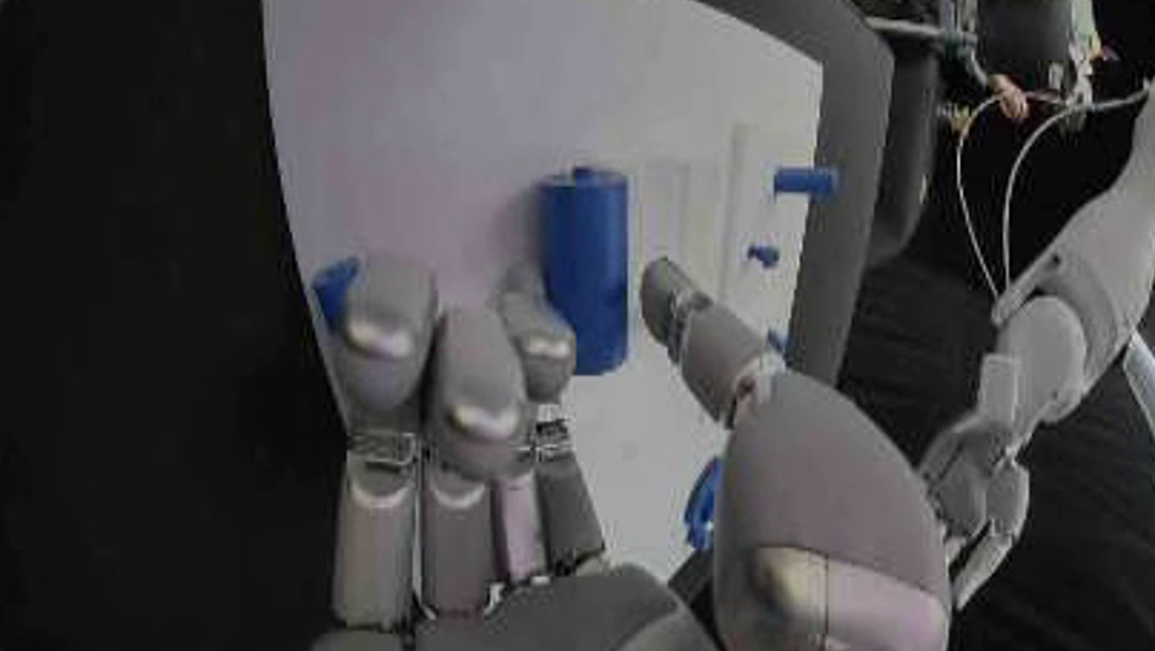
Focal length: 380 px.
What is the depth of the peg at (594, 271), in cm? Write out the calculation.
Real span ≈ 3.3 cm
Opposite edges: (540, 271), (629, 271)
Span in pixels = 629 - 540 = 89 px
Depth = focal length * real span / span in pixels = 380 * 3.3 / 89 = 14.1 cm
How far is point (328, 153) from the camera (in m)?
0.089
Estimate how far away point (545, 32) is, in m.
0.122
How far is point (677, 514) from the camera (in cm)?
32.0
